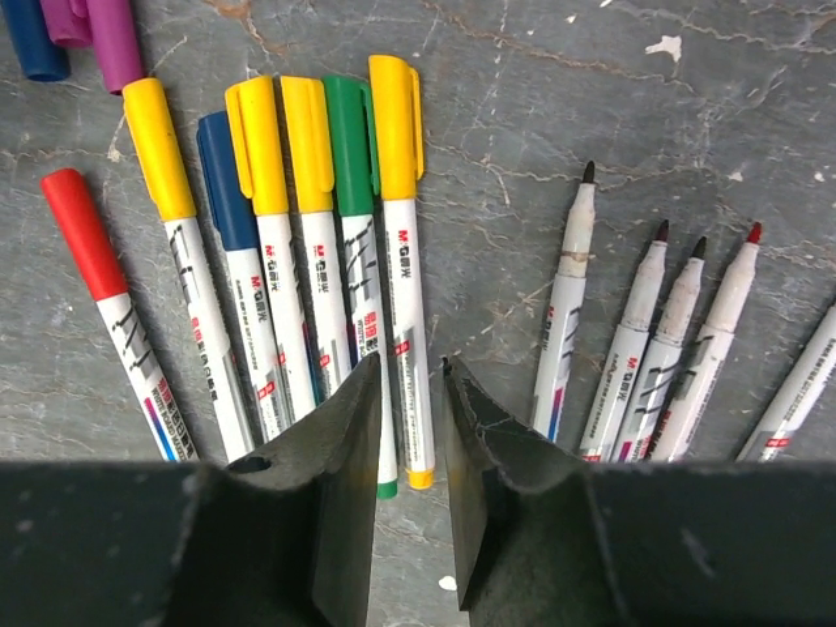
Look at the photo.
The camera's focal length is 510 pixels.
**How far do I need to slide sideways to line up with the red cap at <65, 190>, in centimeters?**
10.8 cm to the left

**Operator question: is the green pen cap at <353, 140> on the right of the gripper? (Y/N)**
N

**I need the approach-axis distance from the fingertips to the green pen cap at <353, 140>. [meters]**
Around 0.056 m

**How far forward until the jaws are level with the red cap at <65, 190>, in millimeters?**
Around 49 mm

